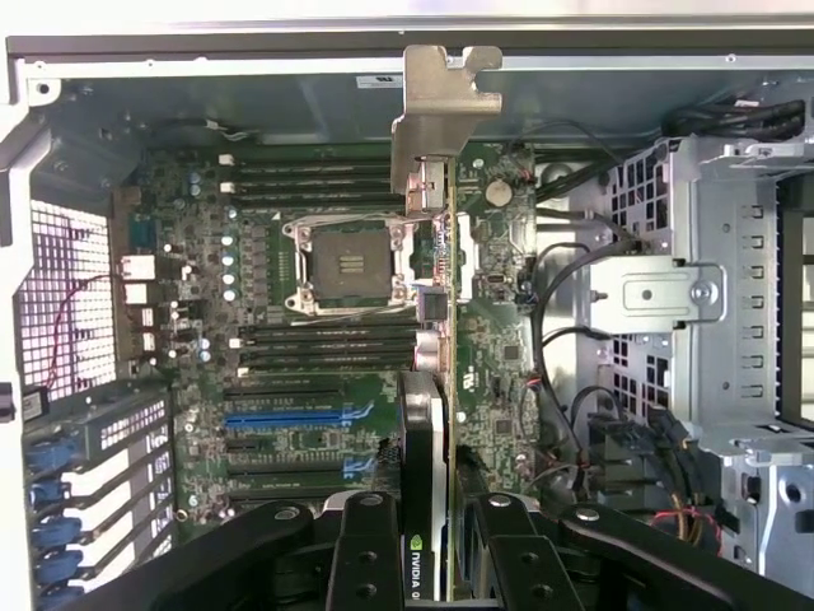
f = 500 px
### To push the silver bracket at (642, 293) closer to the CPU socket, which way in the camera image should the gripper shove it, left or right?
Left.

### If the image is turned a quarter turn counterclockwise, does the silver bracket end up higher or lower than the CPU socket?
Higher.

